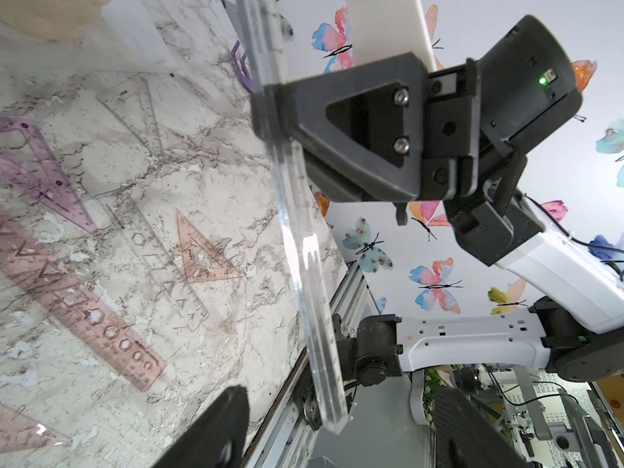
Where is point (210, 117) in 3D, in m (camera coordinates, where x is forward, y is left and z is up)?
(0.470, 0.156, 0.172)

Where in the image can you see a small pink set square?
(200,258)

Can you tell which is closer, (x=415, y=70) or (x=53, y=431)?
(x=415, y=70)

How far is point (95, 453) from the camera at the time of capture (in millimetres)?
239

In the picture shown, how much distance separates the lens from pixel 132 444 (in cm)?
25.8

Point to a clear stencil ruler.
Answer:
[159, 266]

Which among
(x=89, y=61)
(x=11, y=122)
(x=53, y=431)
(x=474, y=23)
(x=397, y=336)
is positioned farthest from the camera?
(x=474, y=23)

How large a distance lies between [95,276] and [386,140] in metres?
0.287

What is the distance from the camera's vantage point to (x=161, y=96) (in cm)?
40.3

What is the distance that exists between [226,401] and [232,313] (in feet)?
1.030

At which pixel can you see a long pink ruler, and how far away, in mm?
[50,284], 252 mm

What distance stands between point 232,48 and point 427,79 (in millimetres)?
572

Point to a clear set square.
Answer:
(133,107)

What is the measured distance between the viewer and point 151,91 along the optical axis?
394mm

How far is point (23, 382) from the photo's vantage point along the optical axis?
0.223 m

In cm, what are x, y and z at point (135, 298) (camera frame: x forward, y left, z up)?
(29.9, 17.2, -6.0)

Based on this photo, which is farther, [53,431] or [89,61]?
[89,61]

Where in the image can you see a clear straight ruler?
(304, 252)

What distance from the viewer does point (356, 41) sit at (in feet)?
0.471

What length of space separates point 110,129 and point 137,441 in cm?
29.2

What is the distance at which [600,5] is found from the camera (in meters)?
0.433

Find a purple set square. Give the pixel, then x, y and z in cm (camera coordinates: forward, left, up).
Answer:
[19,156], at (26.4, 24.1, 6.1)

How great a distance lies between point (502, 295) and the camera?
2.092 feet
